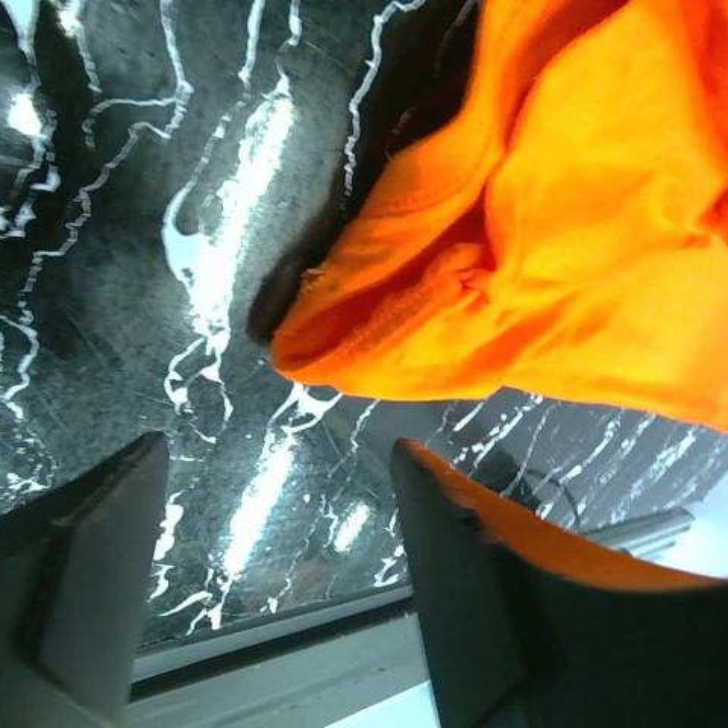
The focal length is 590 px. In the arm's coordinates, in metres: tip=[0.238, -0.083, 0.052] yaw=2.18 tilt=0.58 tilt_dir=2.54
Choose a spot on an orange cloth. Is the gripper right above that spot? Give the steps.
Orange cloth: pixel (566, 246)
Spot straight below the gripper: (205, 355)
Error right in the picture ≈ 0.132 m
Error up in the picture ≈ 0.014 m
Picture right, in the arm's axes = (cos(yaw), sin(yaw)) = (cos(2.18), sin(2.18)) = (-0.572, 0.820)
Picture up, in the arm's axes = (-sin(yaw), cos(yaw)) = (-0.820, -0.572)
Move = error right × picture right + error up × picture up = 0.132 × (-0.572, 0.820) + 0.014 × (-0.820, -0.572) = (-0.087, 0.100) m
Goal = tip + move = (0.238, -0.083) + (-0.087, 0.100) = (0.151, 0.017) m
Length of the move = √((-0.087)² + 0.100²) = 0.133 m
Lined up (within 0.02 m)? 0.133 ≥ 0.02, so no
